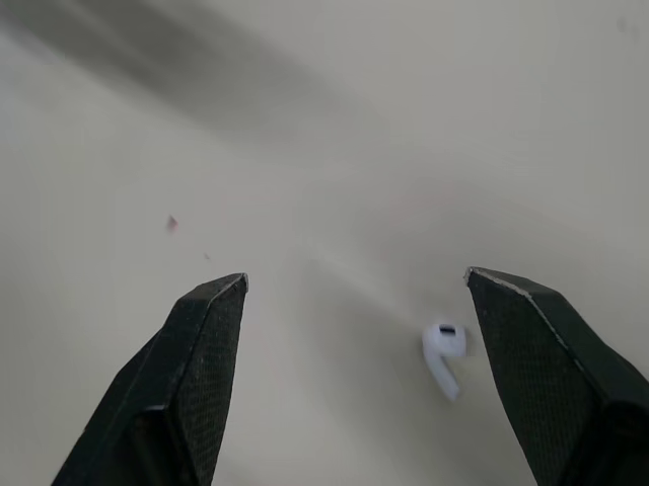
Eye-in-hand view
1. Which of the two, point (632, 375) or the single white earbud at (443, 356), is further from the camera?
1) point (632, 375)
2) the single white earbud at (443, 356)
2) the single white earbud at (443, 356)
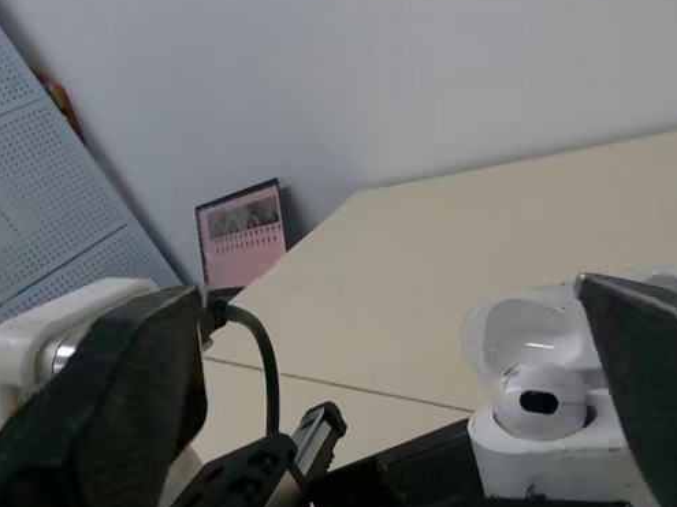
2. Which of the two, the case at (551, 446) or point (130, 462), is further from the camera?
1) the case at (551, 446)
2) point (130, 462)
1) the case at (551, 446)
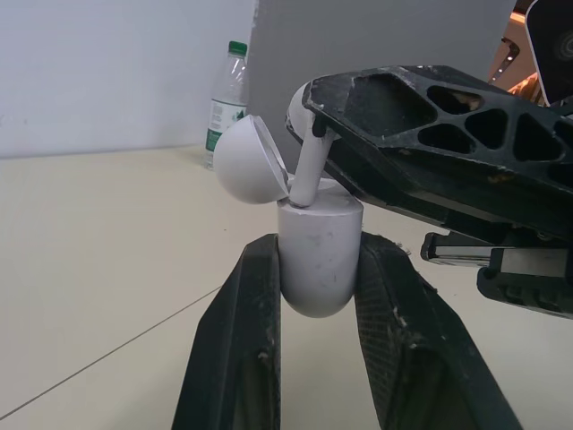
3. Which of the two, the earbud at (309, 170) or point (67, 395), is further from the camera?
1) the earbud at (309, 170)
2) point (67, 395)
2) point (67, 395)
